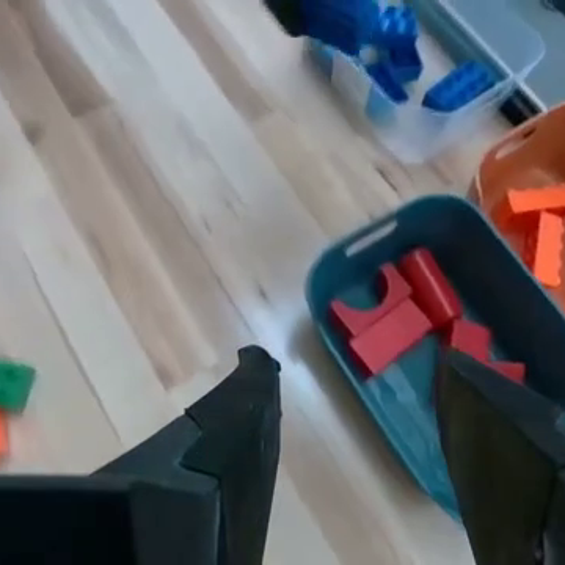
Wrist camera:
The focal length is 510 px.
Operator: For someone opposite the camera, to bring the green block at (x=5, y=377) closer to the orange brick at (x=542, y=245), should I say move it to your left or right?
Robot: left
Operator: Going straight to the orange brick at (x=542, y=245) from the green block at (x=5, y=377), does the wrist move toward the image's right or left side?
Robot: right
